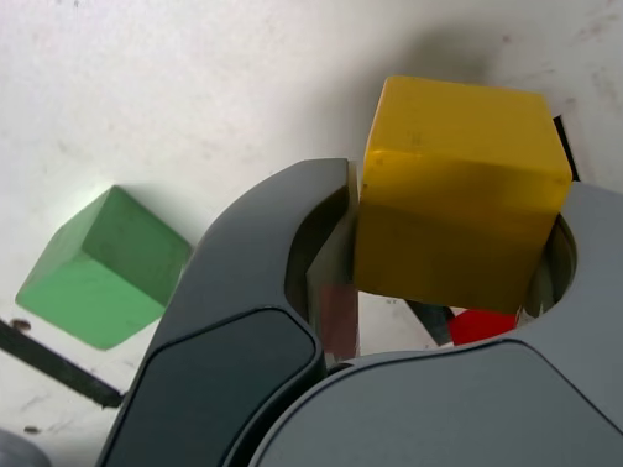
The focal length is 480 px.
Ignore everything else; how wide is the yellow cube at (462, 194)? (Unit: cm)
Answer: about 3.7 cm
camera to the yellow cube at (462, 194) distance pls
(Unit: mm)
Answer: about 92 mm
